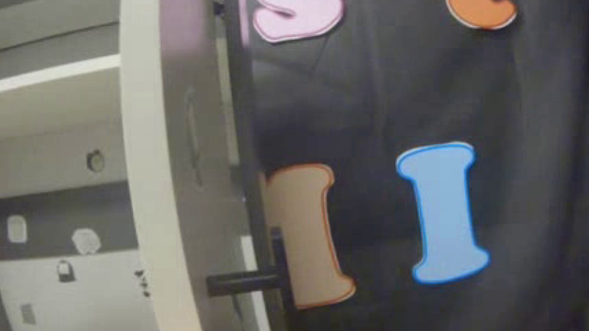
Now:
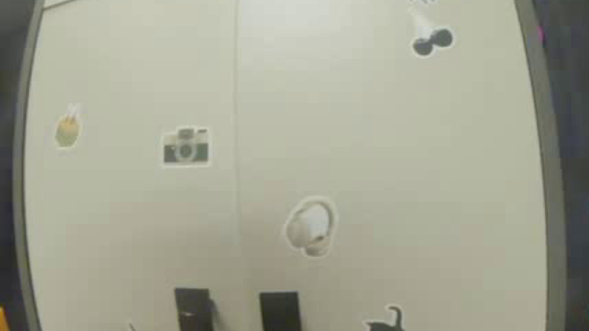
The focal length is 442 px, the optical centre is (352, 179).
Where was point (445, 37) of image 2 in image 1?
hidden
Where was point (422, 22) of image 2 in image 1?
out of view
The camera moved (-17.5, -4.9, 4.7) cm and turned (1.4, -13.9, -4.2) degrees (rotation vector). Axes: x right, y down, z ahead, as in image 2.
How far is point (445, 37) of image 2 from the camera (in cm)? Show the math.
In image 1: hidden, so can't triangulate
Estimated depth ≈ 36.5 cm
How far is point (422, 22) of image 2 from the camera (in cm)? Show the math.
In image 1: out of view, so can't triangulate
Estimated depth ≈ 36.7 cm
